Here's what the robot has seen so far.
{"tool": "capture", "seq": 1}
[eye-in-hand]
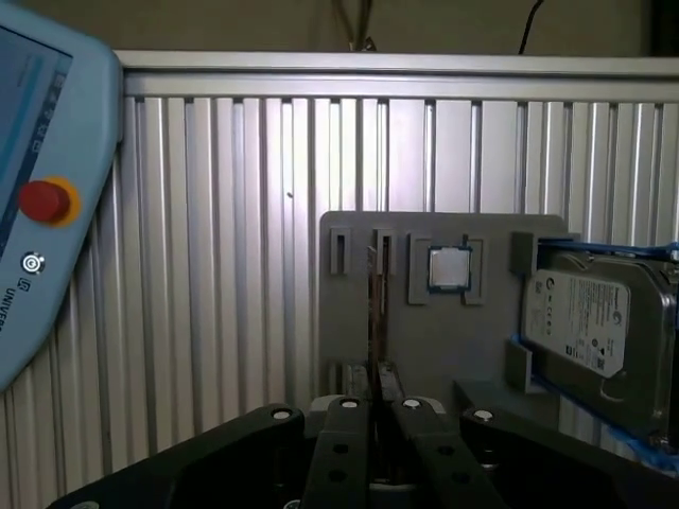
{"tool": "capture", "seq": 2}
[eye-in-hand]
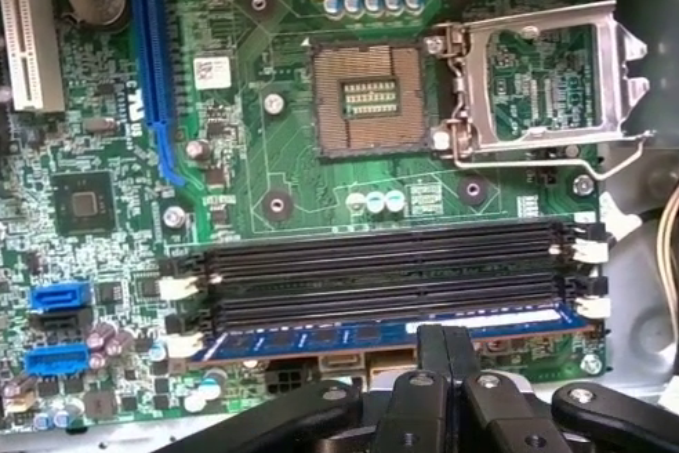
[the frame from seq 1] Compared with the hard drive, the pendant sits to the left in the photo.
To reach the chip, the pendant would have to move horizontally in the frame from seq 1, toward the right.
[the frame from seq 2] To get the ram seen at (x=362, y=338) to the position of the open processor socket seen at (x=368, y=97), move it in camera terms 0.1 centimetres right, 8.7 centimetres up and 1.3 centimetres forward.
